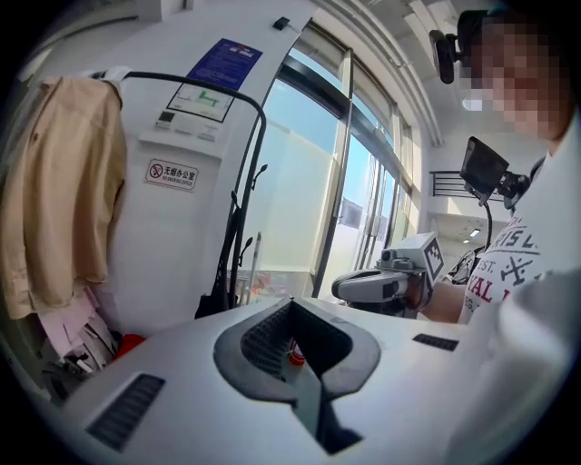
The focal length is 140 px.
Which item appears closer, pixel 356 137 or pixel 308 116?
pixel 308 116

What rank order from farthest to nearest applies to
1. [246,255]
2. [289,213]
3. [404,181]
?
1. [404,181]
2. [289,213]
3. [246,255]

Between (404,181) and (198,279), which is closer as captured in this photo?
(198,279)

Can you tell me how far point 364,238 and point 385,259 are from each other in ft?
5.993

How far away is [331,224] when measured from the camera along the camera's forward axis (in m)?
1.399

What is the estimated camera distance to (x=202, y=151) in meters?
0.512

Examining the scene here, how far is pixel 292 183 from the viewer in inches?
46.95

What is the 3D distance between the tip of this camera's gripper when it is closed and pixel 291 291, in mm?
1398

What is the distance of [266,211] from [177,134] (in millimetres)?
790

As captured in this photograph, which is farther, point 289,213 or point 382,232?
point 382,232

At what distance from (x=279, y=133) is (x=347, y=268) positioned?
176.1 centimetres

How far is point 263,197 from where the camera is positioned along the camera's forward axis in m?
1.078

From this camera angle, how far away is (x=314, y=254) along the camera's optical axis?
1.441 meters

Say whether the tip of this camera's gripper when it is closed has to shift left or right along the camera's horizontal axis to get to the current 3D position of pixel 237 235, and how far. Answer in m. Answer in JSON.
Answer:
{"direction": "left", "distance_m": 0.201}

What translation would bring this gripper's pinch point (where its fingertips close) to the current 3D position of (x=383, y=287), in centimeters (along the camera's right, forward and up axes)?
(11.1, 4.2, -1.9)

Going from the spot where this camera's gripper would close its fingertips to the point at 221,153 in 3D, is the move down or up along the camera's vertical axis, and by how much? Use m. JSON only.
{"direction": "up", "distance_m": 0.426}

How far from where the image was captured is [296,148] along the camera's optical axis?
3.799ft

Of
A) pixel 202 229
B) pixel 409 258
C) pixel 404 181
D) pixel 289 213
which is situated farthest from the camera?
pixel 404 181

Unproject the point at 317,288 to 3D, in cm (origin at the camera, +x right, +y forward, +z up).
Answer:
(28.2, 143.7, -62.6)

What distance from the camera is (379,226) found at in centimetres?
199.0

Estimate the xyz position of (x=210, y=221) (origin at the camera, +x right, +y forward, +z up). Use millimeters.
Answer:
(-391, 602, 51)

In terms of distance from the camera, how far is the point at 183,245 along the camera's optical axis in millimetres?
564

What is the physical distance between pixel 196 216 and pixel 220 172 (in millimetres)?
242

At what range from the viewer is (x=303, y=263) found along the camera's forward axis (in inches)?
54.69

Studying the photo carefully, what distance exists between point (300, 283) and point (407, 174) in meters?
3.158

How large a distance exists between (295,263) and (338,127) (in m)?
1.661

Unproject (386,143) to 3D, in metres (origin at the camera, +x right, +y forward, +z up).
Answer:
(1.503, 1.708, 1.399)
